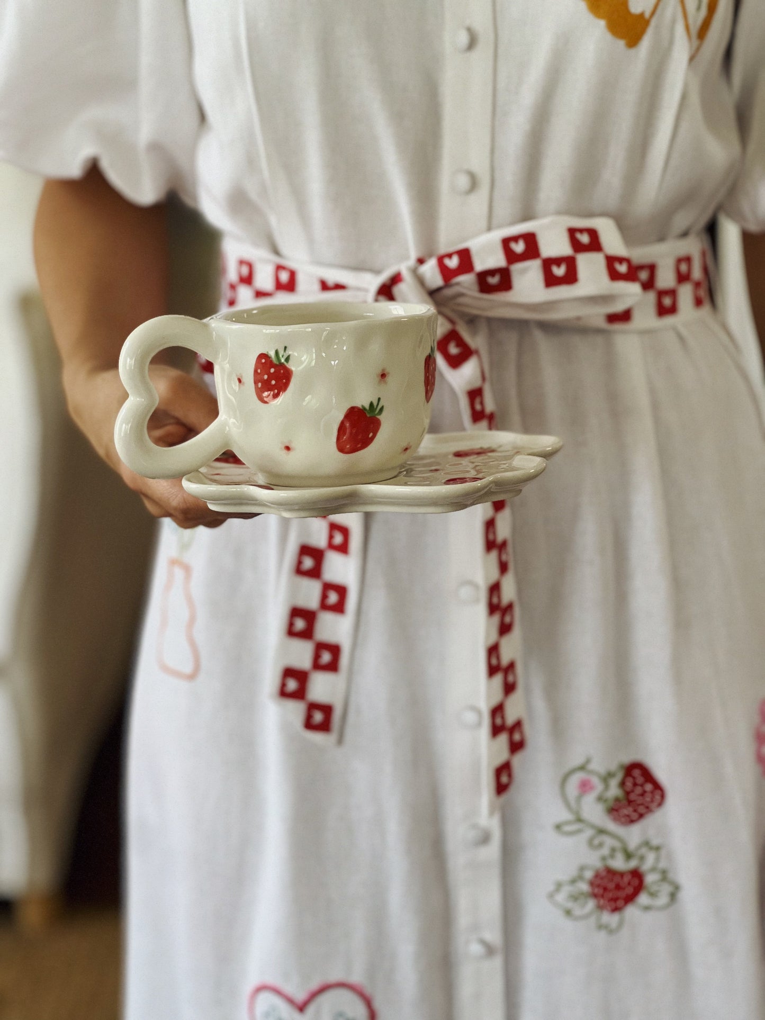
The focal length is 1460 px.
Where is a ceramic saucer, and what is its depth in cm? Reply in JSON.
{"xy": [404, 493], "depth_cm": 59.2}
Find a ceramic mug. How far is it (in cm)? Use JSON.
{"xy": [291, 390], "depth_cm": 61.8}
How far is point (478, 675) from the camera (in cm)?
76.6
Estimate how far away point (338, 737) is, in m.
0.775
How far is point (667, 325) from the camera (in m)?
0.796
